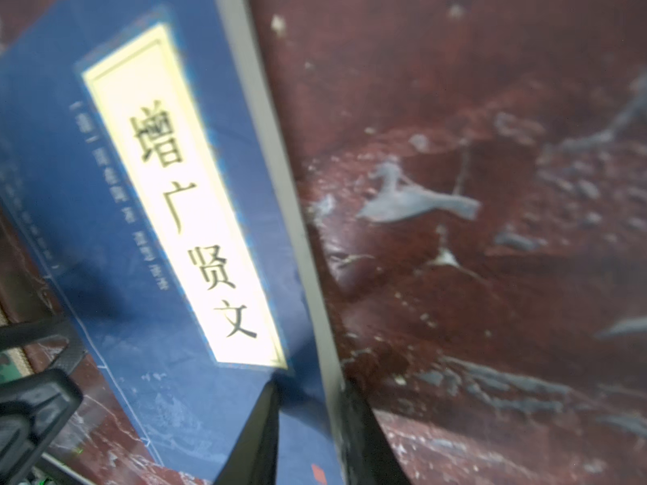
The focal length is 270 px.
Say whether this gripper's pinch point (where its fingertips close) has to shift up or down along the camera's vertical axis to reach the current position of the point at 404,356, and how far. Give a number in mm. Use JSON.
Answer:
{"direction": "up", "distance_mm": 17}

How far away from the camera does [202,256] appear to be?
80 mm

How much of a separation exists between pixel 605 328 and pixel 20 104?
167mm

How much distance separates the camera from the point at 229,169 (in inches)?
2.62

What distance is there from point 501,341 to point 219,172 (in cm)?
8.2

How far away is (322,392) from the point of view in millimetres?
87

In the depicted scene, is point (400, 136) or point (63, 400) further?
point (63, 400)

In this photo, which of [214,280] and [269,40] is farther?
[214,280]

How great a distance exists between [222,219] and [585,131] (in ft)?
0.258

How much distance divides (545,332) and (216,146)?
0.089m

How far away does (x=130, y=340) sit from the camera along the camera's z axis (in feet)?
0.371

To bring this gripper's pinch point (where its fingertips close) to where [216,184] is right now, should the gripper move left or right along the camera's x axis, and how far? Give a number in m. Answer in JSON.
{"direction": "left", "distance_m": 0.023}

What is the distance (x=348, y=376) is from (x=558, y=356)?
5.7 centimetres

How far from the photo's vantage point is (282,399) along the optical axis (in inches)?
3.69

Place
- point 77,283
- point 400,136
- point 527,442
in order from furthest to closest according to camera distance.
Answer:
point 77,283
point 527,442
point 400,136

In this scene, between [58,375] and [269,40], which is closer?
[269,40]

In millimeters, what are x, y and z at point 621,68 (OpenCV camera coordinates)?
(48, -27, 47)

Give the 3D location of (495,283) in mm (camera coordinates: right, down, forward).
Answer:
(40, 9, 67)

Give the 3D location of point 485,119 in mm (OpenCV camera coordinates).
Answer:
(32, -23, 55)

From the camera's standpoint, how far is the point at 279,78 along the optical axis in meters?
0.064

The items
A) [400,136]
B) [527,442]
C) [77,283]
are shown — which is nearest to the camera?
[400,136]

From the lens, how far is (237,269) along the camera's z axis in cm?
7.8

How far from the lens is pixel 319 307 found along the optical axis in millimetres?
82

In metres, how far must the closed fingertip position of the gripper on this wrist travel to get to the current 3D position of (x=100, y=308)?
0.095

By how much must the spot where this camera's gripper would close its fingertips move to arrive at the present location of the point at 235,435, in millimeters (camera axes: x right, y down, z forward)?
(-33, 27, 18)

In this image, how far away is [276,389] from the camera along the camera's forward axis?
0.300ft
